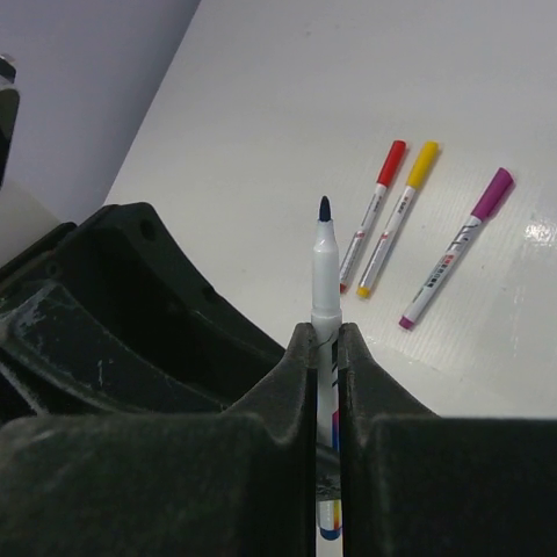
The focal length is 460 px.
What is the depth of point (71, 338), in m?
0.120
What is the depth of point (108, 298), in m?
0.156
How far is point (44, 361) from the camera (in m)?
0.111
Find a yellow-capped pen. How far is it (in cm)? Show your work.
Position in the image: (429, 151)
Opposite edges: (360, 296), (434, 141)
Apparent size = sqrt((434 - 360)^2 + (296 - 141)^2) = 172 px
Real size: about 14.2 cm
Depth = focal length * real size / apparent size = 460 * 14.2 / 172 = 38.0 cm
